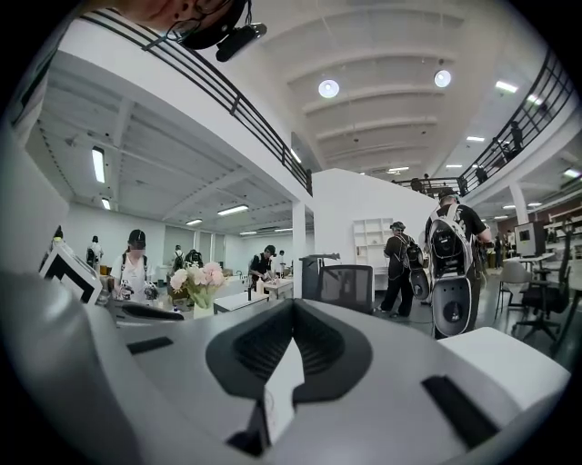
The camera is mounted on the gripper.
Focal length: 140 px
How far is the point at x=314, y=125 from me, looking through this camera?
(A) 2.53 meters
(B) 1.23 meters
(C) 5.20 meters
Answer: C
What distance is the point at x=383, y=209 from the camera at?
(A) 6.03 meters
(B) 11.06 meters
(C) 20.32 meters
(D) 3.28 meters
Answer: D
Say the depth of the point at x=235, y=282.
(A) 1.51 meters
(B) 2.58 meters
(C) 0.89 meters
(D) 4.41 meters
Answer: D
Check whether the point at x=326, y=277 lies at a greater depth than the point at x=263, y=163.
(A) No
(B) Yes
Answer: A
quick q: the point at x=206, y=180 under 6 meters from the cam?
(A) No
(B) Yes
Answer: B
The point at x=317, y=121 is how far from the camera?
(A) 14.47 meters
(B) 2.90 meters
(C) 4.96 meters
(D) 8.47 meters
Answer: C
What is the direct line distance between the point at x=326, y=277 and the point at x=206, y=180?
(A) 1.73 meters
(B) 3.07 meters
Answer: B
